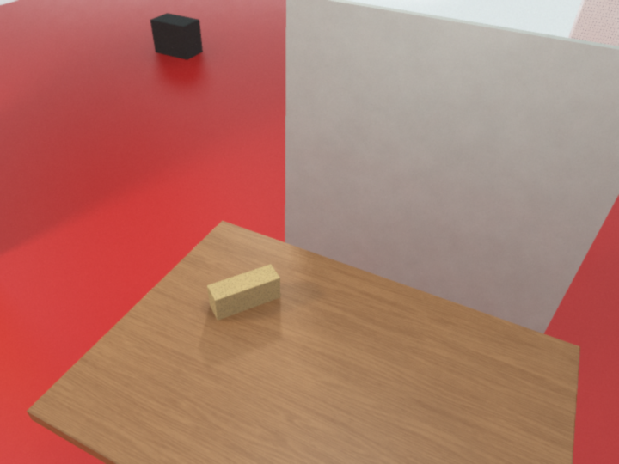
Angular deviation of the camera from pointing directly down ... 50°
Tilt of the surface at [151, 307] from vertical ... 90°
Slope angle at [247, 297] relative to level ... 90°
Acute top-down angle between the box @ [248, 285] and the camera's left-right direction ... 28°
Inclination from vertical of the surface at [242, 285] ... 89°
